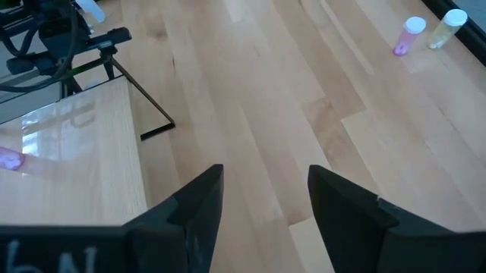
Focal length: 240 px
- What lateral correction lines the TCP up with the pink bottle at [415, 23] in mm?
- From here, 254 millimetres right.
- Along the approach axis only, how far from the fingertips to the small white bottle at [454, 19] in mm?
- 300 millimetres from the fingertips.
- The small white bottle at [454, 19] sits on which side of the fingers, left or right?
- The small white bottle at [454, 19]? right.
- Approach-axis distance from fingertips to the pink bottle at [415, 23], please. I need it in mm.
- The pink bottle at [415, 23]: 306 millimetres.
